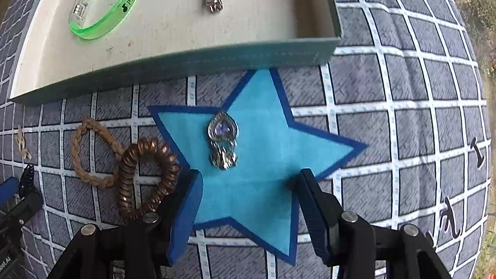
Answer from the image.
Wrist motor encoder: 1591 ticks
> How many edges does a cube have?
A cube has twelve edges.
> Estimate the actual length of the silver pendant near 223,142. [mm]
36
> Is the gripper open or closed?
The gripper is open, with a gap between its two fingers.
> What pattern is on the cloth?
The cloth has a grid of pale lines on a dark grey background.
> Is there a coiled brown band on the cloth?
Yes, there is.
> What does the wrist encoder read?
1591 ticks
